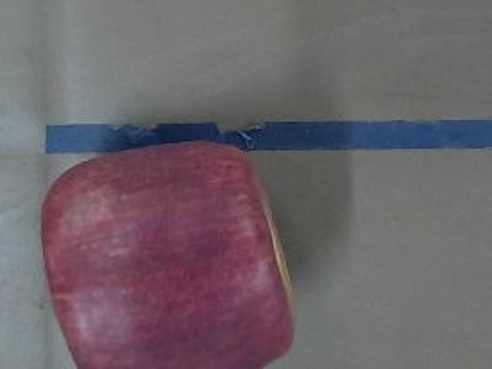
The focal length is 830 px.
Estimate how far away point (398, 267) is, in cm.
28.8
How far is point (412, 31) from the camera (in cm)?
28.0
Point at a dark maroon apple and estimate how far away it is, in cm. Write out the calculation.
Pixel: (169, 285)
Opposite edges: (54, 303), (277, 242)
Span in pixels = sqrt((277 - 54)**2 + (303 - 242)**2) = 231 px
Real span ~ 6.3 cm
Depth = focal length * real span / span in pixels = 830 * 6.3 / 231 = 22.6 cm
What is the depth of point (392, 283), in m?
0.288
